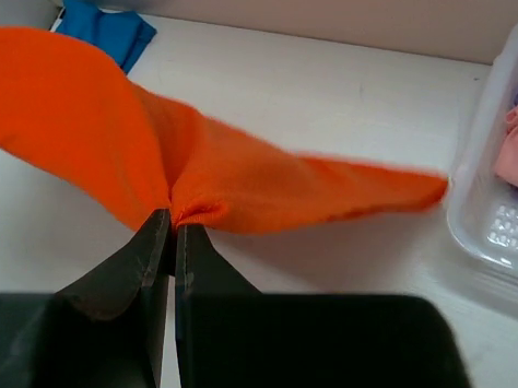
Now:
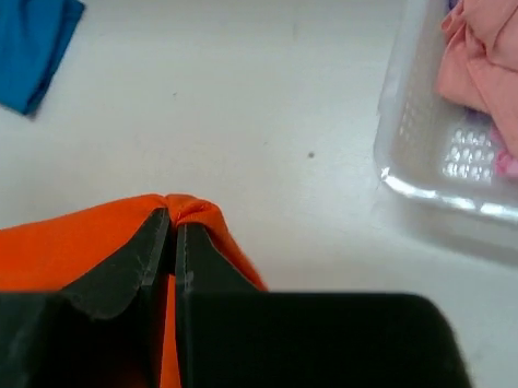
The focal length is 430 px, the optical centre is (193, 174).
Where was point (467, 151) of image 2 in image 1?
[508, 224]
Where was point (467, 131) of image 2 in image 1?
[510, 208]
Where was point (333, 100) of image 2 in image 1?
[393, 160]
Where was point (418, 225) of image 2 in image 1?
[460, 282]
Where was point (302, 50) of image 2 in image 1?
[367, 112]
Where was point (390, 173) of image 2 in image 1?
[460, 235]
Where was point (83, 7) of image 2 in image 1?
[155, 32]
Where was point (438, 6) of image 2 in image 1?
[508, 101]
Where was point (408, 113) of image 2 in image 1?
[474, 186]
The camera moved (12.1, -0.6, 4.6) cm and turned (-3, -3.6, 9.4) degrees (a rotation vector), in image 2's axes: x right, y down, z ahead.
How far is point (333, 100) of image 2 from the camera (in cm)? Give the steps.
Match in image 1: (393, 160)
Lens distortion: small
Without the rotation = (393, 160) rotated by (3, 3.6, -9.4) degrees = (421, 101)
Disparity in x = 421 − 333 = 88 px
Pixels from centre = 421 − 193 = 228 px
Depth = (focal length × move right − pixels from centre × move ahead) / disparity = (430 × 12.1 − 228 × 4.6) / 88 = (5203 − 1048.8) / 88 = 4154.2 / 88 = 47.2 cm
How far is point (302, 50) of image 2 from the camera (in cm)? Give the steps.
Match in image 1: (367, 112)
Lens distortion: small
Without the rotation = (367, 112) rotated by (3, 3.6, -9.4) degrees = (386, 56)
Disparity in x = 386 − 302 = 84 px
Pixels from centre = 386 − 193 = 193 px
Depth = (focal length × move right − pixels from centre × move ahead) / disparity = (430 × 12.1 − 193 × 4.6) / 84 = (5203 − 887.8) / 84 = 4315.2 / 84 = 51.4 cm
